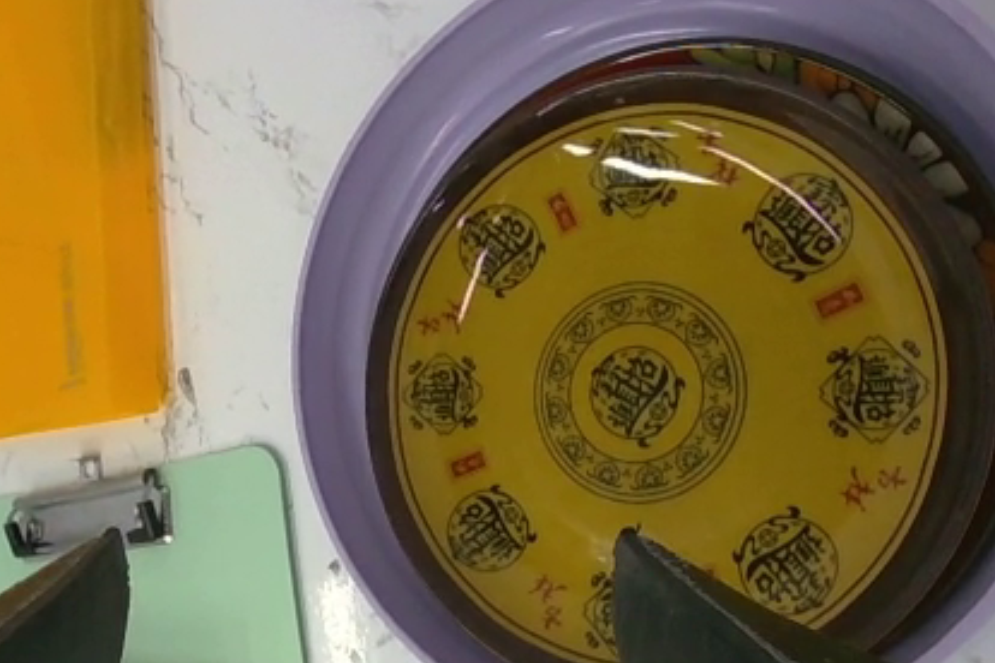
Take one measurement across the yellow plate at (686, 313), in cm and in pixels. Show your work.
Real span ~ 15.1 cm
Edges: (374, 447), (986, 303)
Span in pixels = sqrt((986 - 374)**2 + (447 - 303)**2) = 629 px
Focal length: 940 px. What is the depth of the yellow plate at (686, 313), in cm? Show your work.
Depth = focal length * real span / span in pixels = 940 * 15.1 / 629 = 22.6 cm
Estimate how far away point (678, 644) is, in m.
0.116
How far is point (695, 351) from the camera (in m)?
0.225
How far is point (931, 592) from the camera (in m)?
0.189
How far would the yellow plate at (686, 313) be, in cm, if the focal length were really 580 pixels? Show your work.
Depth = focal length * real span / span in pixels = 580 * 15.1 / 629 = 13.9 cm
